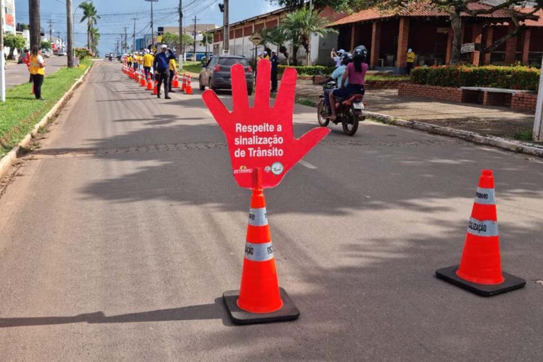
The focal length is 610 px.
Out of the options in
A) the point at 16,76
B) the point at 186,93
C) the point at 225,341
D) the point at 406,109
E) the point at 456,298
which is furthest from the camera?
the point at 16,76

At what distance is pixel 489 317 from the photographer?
3.90 metres

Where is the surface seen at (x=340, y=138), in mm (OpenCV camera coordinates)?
(1370, -833, 11961)

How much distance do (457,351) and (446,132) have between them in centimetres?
1031

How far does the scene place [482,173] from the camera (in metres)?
4.51

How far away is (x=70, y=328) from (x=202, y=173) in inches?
188

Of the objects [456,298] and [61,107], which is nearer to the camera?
[456,298]

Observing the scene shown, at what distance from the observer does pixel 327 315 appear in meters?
3.87

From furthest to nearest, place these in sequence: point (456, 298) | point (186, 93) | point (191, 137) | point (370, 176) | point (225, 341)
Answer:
1. point (186, 93)
2. point (191, 137)
3. point (370, 176)
4. point (456, 298)
5. point (225, 341)

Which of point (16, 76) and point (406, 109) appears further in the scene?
point (16, 76)

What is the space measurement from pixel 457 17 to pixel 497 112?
326 inches

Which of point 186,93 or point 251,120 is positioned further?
point 186,93

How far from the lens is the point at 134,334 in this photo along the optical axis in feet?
11.8

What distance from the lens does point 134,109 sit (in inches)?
688

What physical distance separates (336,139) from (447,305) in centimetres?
794

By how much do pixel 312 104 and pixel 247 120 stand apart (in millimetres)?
16778

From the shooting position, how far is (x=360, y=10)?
1013 inches

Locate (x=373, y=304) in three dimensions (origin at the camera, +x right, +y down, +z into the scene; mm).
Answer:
(677, 824, 4035)

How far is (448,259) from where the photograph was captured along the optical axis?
4.98m

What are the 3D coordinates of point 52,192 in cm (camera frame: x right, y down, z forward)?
(-265, 13, 731)

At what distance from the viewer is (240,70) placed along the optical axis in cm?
398

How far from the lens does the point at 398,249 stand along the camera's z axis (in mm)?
5191

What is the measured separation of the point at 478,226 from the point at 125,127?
10.2 meters
